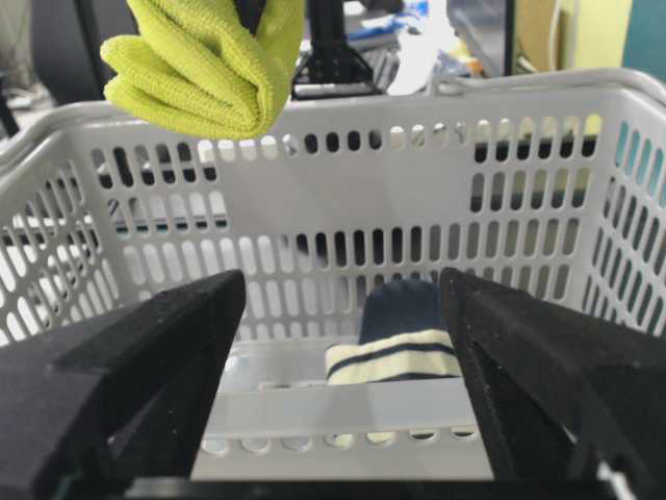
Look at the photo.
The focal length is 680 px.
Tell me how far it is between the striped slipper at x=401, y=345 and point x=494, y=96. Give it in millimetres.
187 millimetres
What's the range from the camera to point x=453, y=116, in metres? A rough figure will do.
0.46 metres
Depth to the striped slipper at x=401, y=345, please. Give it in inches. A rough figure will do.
15 inches
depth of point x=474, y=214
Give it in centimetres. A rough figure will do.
51 centimetres
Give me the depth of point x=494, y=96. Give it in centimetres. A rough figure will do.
46 centimetres
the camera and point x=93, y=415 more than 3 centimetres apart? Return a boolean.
true
